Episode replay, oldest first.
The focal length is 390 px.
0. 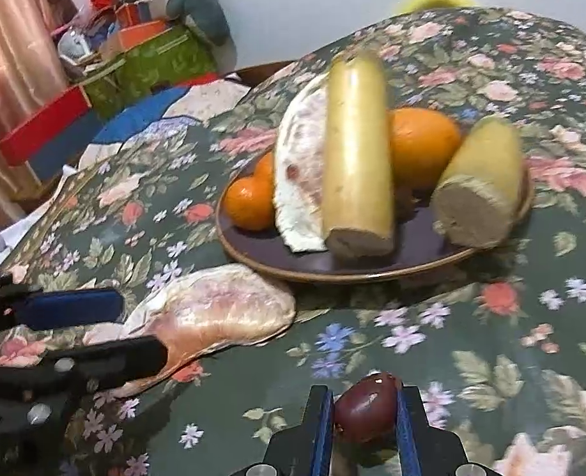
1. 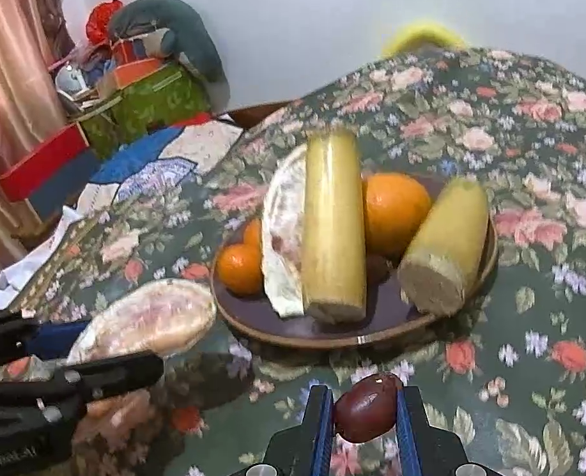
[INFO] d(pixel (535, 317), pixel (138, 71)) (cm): 166.9
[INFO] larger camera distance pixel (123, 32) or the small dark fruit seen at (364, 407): pixel (123, 32)
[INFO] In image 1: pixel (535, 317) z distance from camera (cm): 18.5
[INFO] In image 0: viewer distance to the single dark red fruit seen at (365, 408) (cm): 10.2
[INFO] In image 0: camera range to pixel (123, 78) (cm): 142.0
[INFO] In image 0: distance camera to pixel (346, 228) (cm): 17.0
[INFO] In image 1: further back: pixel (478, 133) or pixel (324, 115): pixel (324, 115)
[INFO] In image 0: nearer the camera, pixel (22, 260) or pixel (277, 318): pixel (277, 318)
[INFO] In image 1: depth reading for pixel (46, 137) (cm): 151.4
